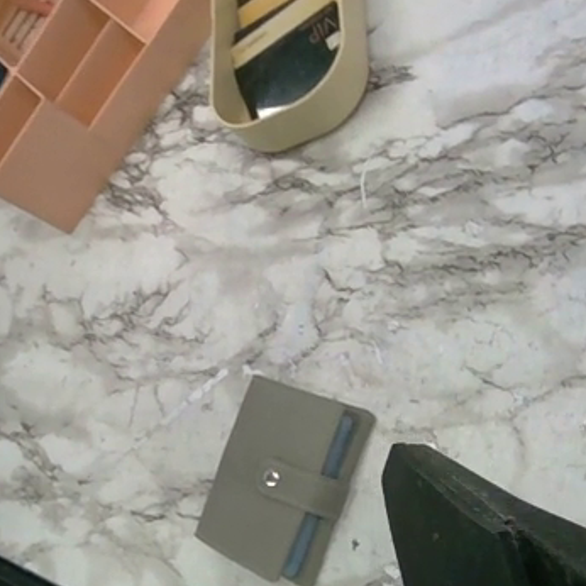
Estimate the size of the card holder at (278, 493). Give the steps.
True span ≈ 10.4 cm
Edges: (252, 570), (313, 396)
Apparent span = √((313 - 252)² + (570 - 396)²) = 184 px
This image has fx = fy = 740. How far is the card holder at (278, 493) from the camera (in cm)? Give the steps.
Distance = focal length × true span / apparent span = 740 × 10.4 / 184 = 41.8 cm
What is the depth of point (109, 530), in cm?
50.8
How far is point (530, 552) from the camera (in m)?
0.089
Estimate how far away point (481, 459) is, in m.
0.366
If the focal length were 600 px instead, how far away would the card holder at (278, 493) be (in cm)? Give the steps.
Distance = focal length × true span / apparent span = 600 × 10.4 / 184 = 33.9 cm
